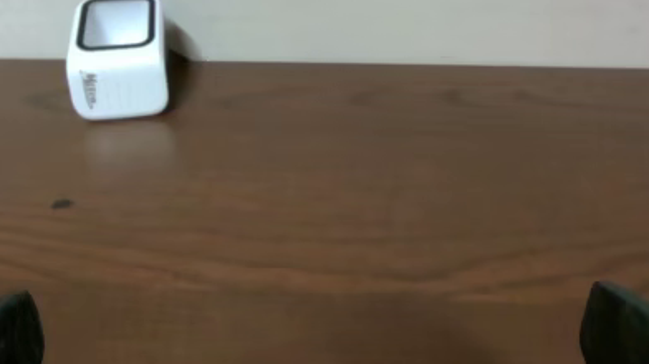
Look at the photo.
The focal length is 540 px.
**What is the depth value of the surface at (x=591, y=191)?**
From the lens, the surface at (x=591, y=191) is about 41.0 cm away.

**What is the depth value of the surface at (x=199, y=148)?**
From the lens, the surface at (x=199, y=148) is about 45.7 cm away.

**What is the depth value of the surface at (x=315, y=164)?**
From the lens, the surface at (x=315, y=164) is about 43.8 cm away.

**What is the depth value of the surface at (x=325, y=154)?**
From the lens, the surface at (x=325, y=154) is about 45.0 cm away.

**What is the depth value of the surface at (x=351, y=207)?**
From the lens, the surface at (x=351, y=207) is about 39.1 cm away.

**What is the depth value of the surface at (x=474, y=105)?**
From the lens, the surface at (x=474, y=105) is about 52.4 cm away.

